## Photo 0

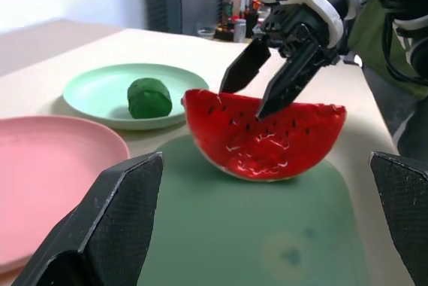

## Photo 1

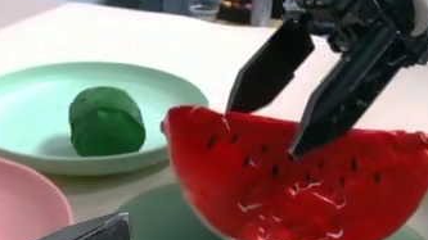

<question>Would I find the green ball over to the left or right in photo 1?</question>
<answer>Left.</answer>
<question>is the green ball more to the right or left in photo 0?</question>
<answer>Left.</answer>
